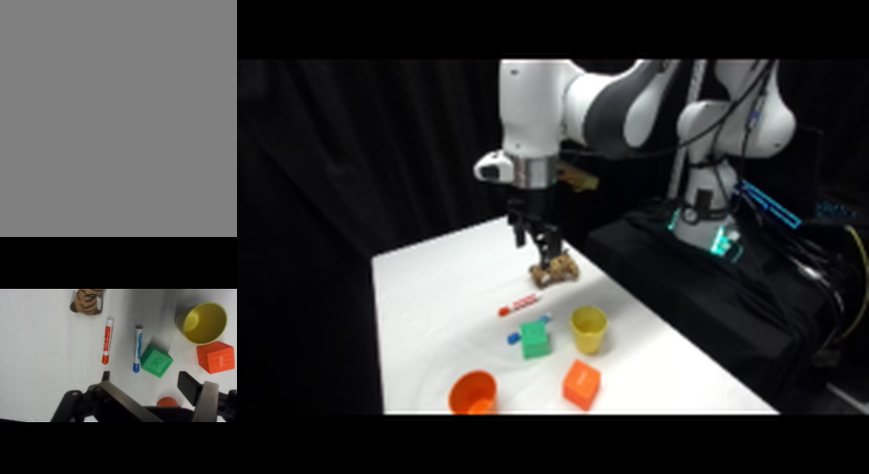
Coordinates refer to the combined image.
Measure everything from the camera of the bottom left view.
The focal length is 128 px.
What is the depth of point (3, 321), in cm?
34.6
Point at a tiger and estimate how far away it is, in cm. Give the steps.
Pixel: (87, 300)
Endpoints: (72, 302), (102, 302)
Size in pixels = 102 - 72 = 30 px
Physical size ≈ 6.4 cm
Distance from the camera = focal length * physical size / size in pixels = 128 * 6.4 / 30 = 27.3 cm
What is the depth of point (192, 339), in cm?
28.1
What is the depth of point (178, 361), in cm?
35.1
